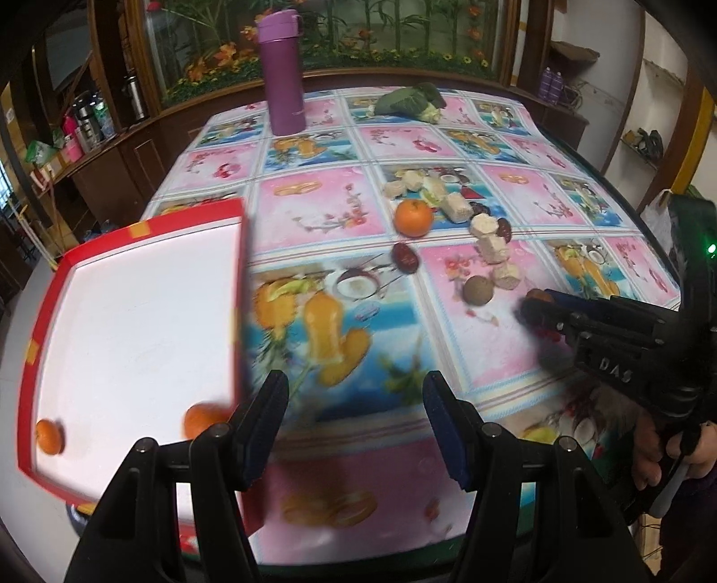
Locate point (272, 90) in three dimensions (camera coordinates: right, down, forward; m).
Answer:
(-0.131, -0.335, 0.326)

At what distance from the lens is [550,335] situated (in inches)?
7.11

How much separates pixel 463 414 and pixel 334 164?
32.5cm

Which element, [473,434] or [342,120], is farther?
[342,120]

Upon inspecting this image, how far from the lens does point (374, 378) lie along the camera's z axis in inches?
6.69

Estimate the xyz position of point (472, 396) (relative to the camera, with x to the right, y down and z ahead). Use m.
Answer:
(0.075, 0.060, 0.159)

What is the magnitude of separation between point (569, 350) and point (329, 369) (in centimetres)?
19.0

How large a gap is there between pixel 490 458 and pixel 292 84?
0.488m

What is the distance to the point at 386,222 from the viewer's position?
0.835ft

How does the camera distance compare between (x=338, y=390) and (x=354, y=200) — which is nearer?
(x=338, y=390)

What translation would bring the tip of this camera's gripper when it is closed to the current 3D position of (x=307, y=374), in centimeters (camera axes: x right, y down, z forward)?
(-3.1, 1.1, 4.2)

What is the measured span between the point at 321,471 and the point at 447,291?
0.156m

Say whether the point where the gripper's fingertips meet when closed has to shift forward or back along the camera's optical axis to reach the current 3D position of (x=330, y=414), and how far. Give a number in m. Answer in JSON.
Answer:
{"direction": "forward", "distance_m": 0.027}

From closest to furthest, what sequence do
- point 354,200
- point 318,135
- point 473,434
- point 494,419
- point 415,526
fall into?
point 473,434, point 415,526, point 494,419, point 354,200, point 318,135

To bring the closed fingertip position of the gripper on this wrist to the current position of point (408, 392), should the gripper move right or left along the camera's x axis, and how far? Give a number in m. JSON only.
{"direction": "right", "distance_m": 0.033}

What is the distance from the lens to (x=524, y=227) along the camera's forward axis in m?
0.255

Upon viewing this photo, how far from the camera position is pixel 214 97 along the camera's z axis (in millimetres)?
885

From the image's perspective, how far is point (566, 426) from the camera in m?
0.138

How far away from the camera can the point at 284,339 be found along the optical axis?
0.187m

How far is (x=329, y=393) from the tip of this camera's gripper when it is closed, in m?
0.043

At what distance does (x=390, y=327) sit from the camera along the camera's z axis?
19.1 centimetres

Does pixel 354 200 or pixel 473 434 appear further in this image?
pixel 354 200

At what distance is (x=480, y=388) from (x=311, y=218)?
0.692 feet

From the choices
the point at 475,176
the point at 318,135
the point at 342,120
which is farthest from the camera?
the point at 342,120

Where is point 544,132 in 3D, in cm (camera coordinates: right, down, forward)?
(48.2, -43.6, 48.0)

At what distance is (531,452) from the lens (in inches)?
2.46
